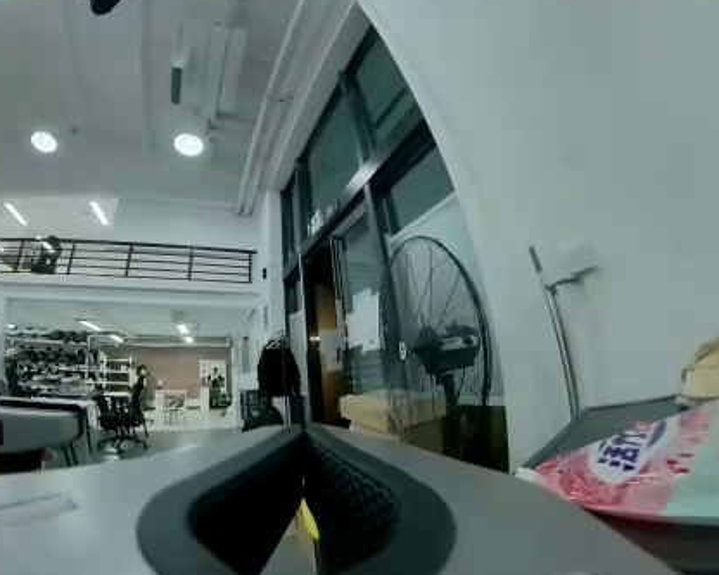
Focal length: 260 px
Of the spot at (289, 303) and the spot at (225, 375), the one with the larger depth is the spot at (225, 375).
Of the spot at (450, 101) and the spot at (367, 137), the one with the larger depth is the spot at (367, 137).
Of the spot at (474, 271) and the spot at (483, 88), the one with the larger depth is the spot at (474, 271).
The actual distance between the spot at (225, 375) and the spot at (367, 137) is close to five hundred fifty-two centimetres.
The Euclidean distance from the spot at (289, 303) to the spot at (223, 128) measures three hundred forty-three centimetres.
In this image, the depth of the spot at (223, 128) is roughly three hundred ninety-four centimetres.
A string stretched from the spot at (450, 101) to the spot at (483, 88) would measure twenty centimetres.
